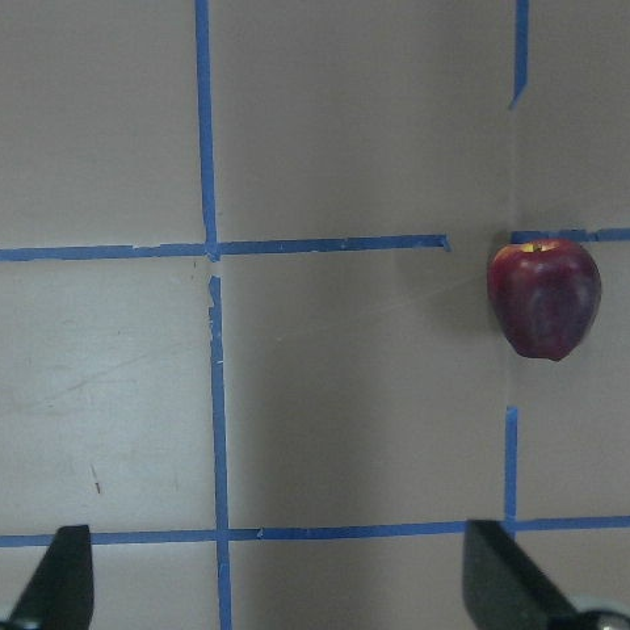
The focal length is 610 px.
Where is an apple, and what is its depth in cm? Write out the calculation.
Location: (545, 285)
Opposite edges: (544, 239), (544, 357)
Span in the image = 357 - 239 = 118 px
Actual span ≈ 8.6 cm
Distance from the camera = focal length × actual span / span in the image = 610 × 8.6 / 118 = 44.5 cm
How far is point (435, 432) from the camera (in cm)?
49.9
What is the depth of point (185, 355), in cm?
49.2
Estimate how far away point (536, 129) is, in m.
0.470
